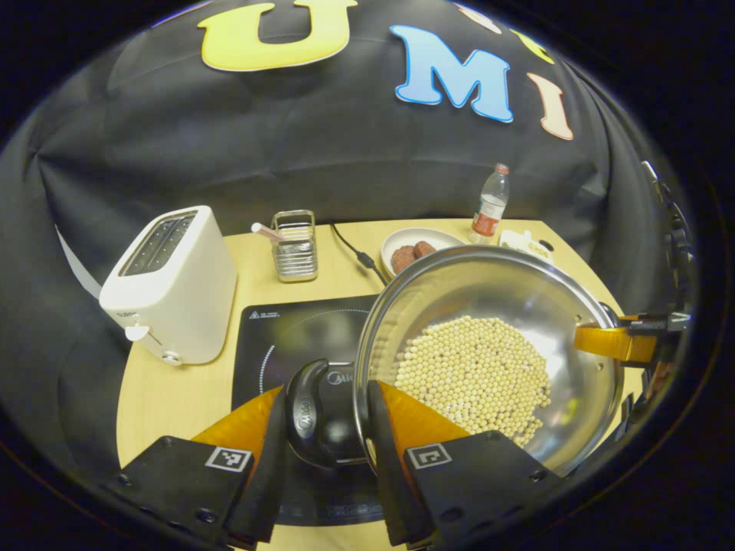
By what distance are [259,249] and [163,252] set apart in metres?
0.266

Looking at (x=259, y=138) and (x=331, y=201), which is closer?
(x=259, y=138)

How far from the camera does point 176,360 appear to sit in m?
0.227

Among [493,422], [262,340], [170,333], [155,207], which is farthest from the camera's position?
[155,207]

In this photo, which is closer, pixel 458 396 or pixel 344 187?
pixel 458 396

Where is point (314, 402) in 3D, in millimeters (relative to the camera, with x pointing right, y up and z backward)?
(-25, -77, -112)

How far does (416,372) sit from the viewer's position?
7.94 inches

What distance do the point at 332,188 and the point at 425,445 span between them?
540mm

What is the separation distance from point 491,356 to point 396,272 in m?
0.271

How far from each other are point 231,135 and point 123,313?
410 millimetres

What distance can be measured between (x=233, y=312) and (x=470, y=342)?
0.350 m

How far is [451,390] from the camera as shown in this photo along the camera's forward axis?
18.8 cm

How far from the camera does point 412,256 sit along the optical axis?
1.587 feet

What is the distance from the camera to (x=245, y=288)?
0.401 meters

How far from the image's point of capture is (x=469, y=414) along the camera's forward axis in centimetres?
17.0

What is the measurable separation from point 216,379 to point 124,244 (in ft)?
1.602

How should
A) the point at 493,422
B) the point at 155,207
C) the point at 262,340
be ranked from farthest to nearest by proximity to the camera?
the point at 155,207, the point at 262,340, the point at 493,422

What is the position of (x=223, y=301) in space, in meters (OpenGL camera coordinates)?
(-0.214, -0.045, -0.320)

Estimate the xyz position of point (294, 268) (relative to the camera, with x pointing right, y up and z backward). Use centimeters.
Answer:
(-12.5, 1.4, -40.8)

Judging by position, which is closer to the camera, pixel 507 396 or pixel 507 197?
pixel 507 396

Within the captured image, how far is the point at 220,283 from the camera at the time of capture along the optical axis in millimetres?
314

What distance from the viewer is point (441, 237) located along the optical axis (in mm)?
528

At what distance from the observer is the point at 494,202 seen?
476 millimetres
